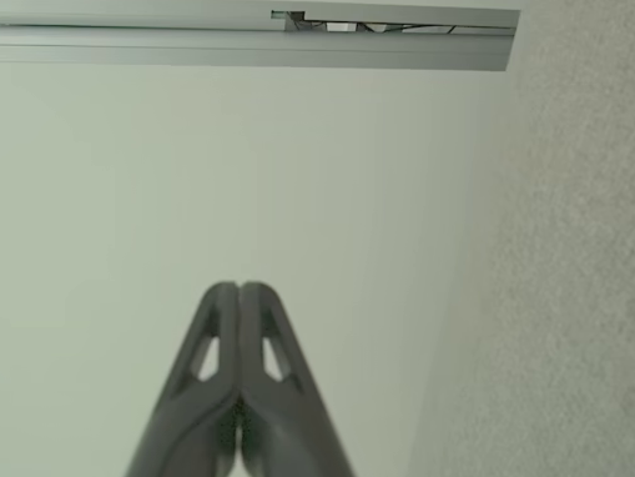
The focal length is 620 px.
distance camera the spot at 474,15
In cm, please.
It's roughly 67.4 cm from the lens.
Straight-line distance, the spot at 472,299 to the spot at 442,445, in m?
About 0.122 m.
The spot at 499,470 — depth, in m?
Maybe 0.352 m.
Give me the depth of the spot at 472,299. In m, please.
Close to 0.424 m.
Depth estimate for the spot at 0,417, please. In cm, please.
I'd estimate 96.8 cm.
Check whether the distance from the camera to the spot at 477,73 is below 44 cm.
no
